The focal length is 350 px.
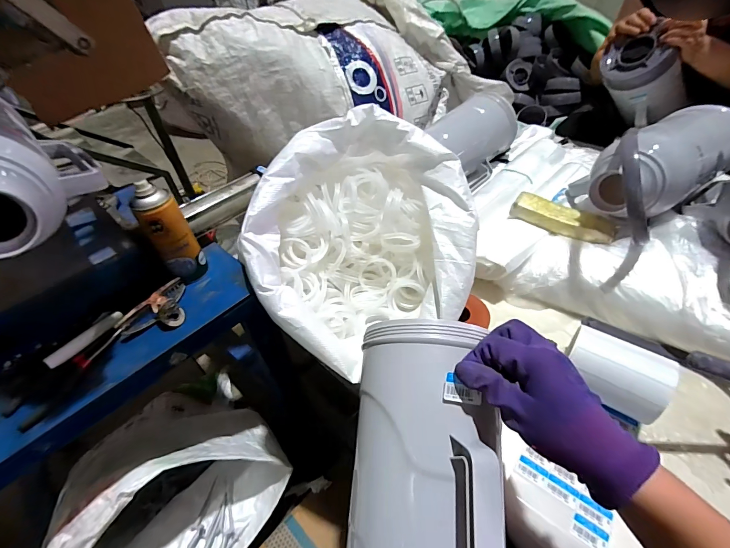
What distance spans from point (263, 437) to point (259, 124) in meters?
0.691

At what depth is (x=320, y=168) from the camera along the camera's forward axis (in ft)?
1.861

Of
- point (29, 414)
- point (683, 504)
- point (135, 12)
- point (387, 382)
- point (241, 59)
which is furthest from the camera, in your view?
point (241, 59)

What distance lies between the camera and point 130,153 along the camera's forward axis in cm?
224.5

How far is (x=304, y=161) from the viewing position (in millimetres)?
529

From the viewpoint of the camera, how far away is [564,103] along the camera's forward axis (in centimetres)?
141.7

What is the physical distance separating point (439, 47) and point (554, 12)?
1034 mm

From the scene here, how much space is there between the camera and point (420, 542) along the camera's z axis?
289 millimetres

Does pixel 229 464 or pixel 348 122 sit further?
pixel 229 464

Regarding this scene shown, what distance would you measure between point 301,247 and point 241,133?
35.1 centimetres

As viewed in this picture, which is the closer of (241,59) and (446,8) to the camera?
(241,59)

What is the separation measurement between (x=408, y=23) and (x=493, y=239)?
58.3cm

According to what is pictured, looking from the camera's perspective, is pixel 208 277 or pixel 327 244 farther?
pixel 208 277

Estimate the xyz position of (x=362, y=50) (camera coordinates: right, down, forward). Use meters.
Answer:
(-0.008, -0.488, 0.776)

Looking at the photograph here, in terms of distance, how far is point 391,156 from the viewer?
2.017 ft

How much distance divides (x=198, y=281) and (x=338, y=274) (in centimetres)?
26.2

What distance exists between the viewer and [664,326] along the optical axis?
522 millimetres

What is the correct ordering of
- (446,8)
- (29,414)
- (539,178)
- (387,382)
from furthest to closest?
(446,8), (539,178), (29,414), (387,382)

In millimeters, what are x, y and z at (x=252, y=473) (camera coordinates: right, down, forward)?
(-264, 464, 799)

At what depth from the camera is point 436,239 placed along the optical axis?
1.680ft

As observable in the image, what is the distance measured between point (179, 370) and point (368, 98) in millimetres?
944

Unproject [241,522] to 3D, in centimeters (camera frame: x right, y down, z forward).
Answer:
(-26.7, 53.3, 73.3)

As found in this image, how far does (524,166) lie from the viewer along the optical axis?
821mm
